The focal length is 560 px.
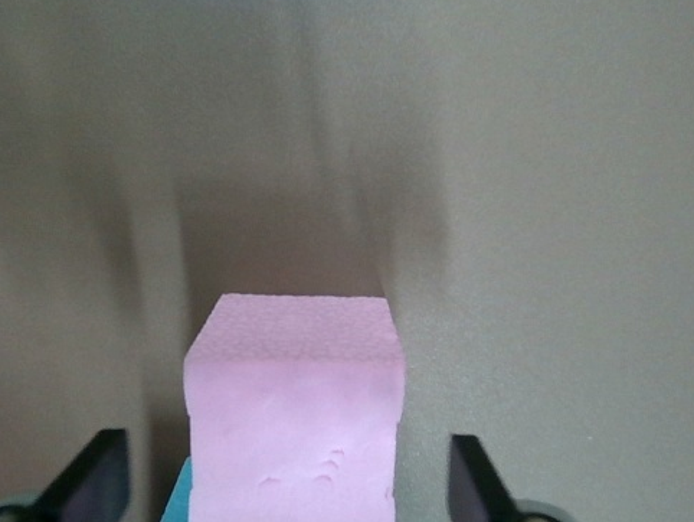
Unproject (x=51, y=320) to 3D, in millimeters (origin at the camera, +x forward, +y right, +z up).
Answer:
(201, -109, -22)

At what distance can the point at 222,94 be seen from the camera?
186 millimetres

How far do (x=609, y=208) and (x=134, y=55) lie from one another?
6.78 inches

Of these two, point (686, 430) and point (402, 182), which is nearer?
point (402, 182)

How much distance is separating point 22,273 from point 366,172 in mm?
129

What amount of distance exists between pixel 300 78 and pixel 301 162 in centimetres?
2.8

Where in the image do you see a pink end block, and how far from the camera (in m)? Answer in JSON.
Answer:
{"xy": [293, 449], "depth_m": 0.145}

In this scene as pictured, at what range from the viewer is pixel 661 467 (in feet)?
0.73

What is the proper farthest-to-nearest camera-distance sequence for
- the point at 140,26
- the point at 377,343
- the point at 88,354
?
the point at 88,354 > the point at 140,26 > the point at 377,343

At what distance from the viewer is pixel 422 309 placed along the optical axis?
0.674ft

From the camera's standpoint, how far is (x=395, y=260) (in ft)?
0.66

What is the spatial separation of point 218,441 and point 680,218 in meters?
0.17

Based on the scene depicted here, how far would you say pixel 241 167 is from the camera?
0.629 ft

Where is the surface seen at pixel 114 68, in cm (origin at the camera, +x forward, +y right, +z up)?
(18.3, -7.8, 6.5)

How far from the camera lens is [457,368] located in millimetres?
211

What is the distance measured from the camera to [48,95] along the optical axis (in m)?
0.18

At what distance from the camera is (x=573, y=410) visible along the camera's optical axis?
216 millimetres

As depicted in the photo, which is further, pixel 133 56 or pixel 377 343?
pixel 133 56
